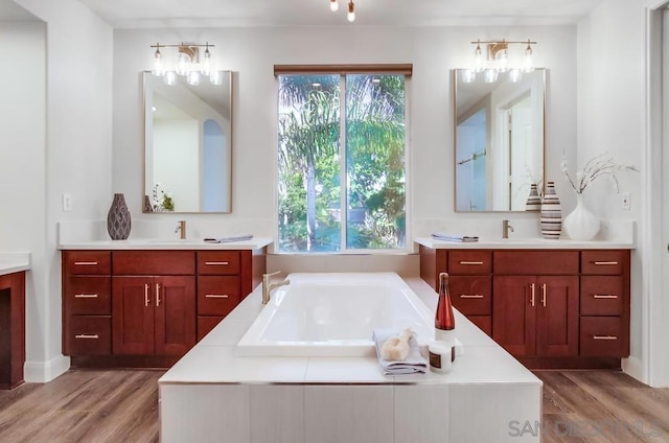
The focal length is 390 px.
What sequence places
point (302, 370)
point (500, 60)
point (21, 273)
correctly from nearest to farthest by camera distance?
point (302, 370) < point (21, 273) < point (500, 60)

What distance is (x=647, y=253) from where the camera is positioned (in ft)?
7.89

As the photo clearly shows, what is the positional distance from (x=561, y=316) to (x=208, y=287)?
231cm

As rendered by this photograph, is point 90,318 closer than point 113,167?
Yes

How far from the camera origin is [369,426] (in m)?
1.16

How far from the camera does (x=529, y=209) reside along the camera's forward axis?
3064 millimetres

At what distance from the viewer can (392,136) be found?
3.17 m

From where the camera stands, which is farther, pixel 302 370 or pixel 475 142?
pixel 475 142

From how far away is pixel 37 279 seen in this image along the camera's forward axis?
2.45 meters

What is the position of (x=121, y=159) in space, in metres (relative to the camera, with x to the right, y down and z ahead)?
(-1.72, -0.50, 3.13)

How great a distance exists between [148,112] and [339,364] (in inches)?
107

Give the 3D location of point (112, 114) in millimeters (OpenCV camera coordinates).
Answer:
(-1783, -860, 3113)

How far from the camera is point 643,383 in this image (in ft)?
7.82

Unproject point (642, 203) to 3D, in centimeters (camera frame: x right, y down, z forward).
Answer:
(192, -11, 242)

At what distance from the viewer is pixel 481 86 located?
3.06m

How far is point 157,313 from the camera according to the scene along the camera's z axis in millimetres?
2562

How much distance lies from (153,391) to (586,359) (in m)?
2.77

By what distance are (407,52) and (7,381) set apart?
349 centimetres

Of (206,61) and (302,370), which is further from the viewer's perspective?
(206,61)

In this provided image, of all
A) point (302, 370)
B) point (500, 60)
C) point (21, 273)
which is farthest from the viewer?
point (500, 60)

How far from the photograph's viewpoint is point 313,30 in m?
3.07

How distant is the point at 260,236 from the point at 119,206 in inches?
41.9

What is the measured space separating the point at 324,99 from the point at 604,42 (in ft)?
6.76
